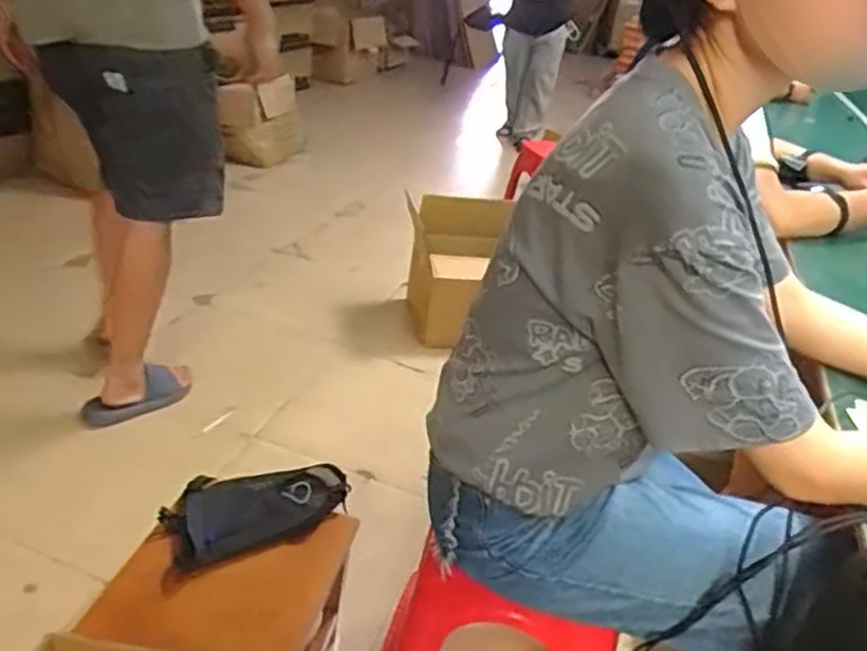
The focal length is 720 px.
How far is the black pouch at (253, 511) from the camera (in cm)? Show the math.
Opposite edges: (168, 533), (346, 475)
Actual size ~ 31.5 cm
Apparent size = sqrt((346 - 168)**2 + (533 - 475)**2) = 187 px
Depth = focal length * actual size / apparent size = 720 * 31.5 / 187 = 121.3 cm
